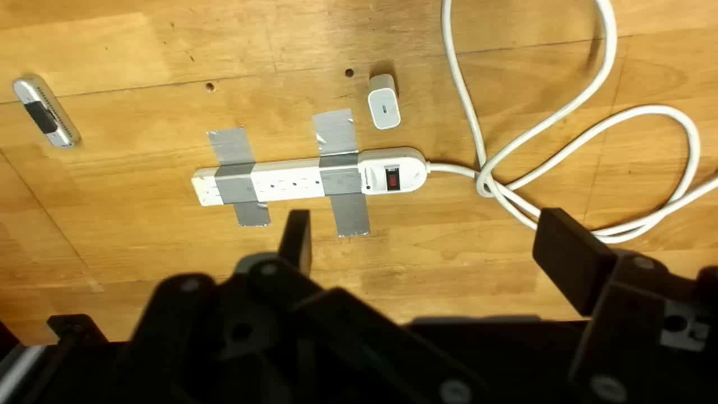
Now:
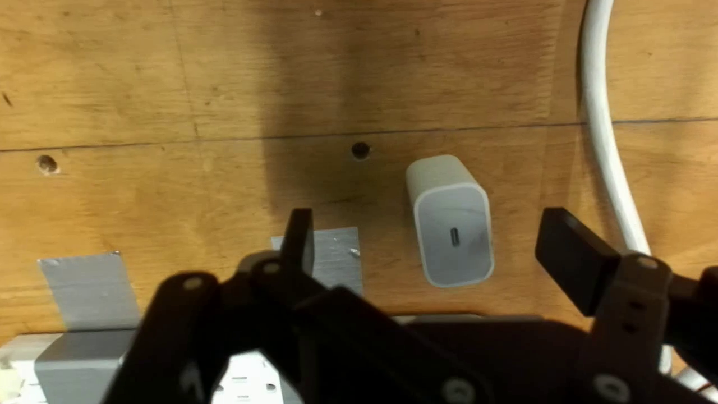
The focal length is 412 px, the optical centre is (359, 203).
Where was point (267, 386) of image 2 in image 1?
[315, 182]
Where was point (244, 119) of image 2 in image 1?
[296, 61]
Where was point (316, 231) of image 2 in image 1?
[332, 111]
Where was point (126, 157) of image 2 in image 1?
[245, 82]
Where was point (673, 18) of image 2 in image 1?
[481, 6]
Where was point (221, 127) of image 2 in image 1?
[286, 65]
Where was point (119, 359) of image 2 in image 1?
[251, 173]
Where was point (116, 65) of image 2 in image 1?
[239, 40]
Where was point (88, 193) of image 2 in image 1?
[228, 99]
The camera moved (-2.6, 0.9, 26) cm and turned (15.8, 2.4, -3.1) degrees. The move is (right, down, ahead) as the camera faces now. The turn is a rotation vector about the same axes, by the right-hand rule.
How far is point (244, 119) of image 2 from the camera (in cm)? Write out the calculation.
In image 1: (296, 61)
Lens distortion: small
With the camera's turn undone = (296, 61) rotated by (-15.8, -2.4, 3.1) degrees = (286, 176)
Parallax in y = 176 - 119 = 57 px
Pixels from centre = 176 - 203 = -27 px
Depth = (focal length × move down - pixels from centre × move ahead) / parallax = (412 × 0.9 - (-27) × 26) / 57 = (370.8 - (-702)) / 57 = 1072.8 / 57 = 18.8 cm
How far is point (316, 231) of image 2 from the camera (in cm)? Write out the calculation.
In image 1: (332, 111)
Lens distortion: small
With the camera's turn undone = (332, 111) rotated by (-15.8, -2.4, 3.1) degrees = (317, 224)
Parallax in y = 224 - 231 = -7 px, too small to triangulate
Depth by eye ≈ 20.9 cm
